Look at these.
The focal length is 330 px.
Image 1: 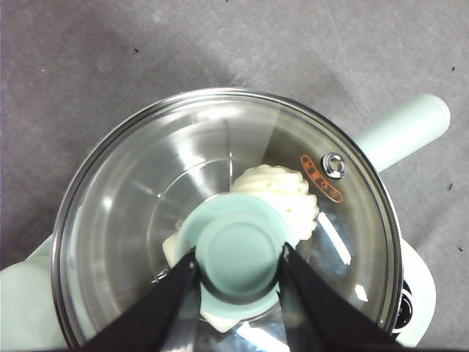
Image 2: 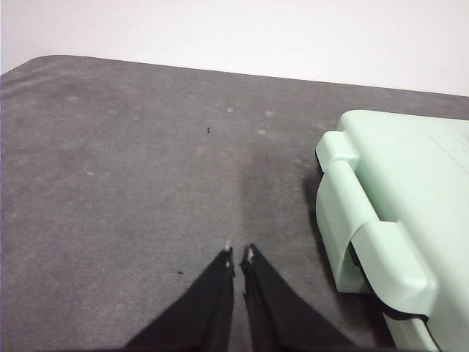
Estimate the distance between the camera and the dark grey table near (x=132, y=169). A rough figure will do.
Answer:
Approx. 358 millimetres
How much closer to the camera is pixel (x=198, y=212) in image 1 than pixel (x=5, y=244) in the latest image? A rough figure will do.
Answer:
134 millimetres
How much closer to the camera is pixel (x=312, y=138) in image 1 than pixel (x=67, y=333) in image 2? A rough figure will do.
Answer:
30 millimetres
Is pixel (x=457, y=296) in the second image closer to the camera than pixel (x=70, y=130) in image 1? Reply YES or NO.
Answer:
YES
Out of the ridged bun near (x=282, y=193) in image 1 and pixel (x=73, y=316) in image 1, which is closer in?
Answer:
Pixel (x=73, y=316) in image 1
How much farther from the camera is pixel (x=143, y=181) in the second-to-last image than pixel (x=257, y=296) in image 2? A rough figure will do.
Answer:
88 millimetres
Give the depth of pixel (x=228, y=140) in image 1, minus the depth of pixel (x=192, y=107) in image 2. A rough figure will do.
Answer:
-325 millimetres
